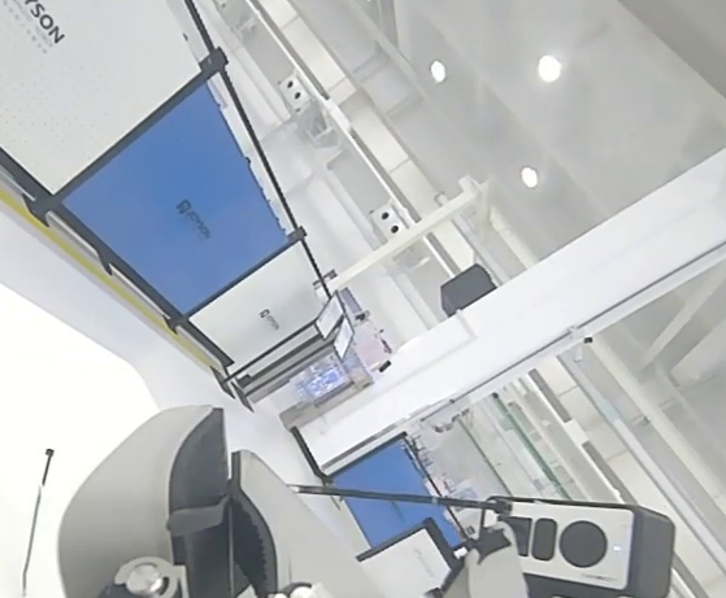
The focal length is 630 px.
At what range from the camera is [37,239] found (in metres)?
2.230

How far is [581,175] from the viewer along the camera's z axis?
16.185ft

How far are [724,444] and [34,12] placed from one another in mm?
5126

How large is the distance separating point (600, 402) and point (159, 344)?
3.715 m

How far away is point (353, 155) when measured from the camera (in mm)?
5762

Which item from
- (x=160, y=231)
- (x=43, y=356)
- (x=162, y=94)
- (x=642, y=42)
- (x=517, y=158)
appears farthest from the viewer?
(x=517, y=158)

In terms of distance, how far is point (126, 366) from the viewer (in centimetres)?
68.7

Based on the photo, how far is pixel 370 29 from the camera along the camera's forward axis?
241.57 inches

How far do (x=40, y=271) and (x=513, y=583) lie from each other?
2.285 meters

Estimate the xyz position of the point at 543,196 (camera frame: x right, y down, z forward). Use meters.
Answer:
(1.316, -0.705, 5.264)

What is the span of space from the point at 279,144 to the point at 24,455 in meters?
5.378

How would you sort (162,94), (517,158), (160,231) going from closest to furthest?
(162,94) < (160,231) < (517,158)

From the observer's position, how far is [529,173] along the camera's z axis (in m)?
5.325

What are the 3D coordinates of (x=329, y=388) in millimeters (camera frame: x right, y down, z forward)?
(-252, 695, 4583)

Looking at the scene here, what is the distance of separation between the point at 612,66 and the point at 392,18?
2.082 m

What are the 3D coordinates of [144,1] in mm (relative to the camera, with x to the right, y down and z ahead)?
(-741, -965, 2128)

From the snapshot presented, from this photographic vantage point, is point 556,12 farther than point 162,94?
Yes

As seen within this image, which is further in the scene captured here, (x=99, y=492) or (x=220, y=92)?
(x=220, y=92)

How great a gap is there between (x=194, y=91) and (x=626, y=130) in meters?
3.154

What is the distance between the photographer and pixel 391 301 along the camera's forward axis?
528.5 cm

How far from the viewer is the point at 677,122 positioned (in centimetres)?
436.5

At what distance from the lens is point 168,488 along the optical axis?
102 millimetres

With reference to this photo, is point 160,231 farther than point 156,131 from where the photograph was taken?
Yes
